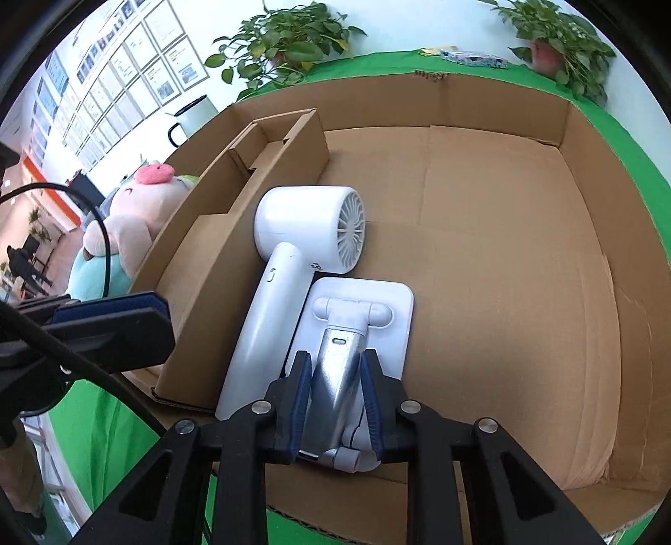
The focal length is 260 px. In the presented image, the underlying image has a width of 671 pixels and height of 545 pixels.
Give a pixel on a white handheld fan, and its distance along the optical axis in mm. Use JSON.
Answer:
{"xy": [294, 252], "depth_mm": 134}

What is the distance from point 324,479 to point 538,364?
131mm

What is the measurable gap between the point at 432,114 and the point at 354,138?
94 millimetres

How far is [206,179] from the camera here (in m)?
0.180

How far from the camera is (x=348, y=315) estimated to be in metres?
0.128

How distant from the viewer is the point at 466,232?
160mm

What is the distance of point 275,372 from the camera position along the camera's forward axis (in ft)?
0.408

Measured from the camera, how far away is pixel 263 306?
125 mm

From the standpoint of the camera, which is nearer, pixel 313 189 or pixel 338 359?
pixel 338 359

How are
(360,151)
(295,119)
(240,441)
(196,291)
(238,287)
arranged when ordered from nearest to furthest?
1. (240,441)
2. (196,291)
3. (238,287)
4. (295,119)
5. (360,151)

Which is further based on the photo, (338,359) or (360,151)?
(360,151)

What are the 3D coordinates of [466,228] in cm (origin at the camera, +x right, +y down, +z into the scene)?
(9.1, -4.4, 16.2)

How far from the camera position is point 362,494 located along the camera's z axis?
100 millimetres

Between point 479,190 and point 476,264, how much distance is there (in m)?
0.075

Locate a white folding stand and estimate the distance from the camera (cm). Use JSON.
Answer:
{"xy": [361, 319], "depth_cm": 12.6}

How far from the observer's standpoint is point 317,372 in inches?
4.56

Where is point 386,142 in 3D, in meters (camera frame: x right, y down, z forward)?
(0.052, -0.157, 0.237)

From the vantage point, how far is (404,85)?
0.199 m

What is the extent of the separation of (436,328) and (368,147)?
20.1 centimetres
